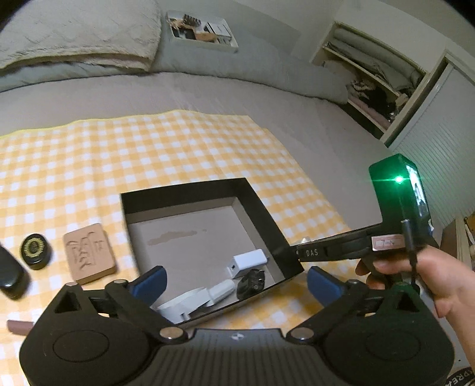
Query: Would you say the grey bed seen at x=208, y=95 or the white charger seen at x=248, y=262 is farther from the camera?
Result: The grey bed
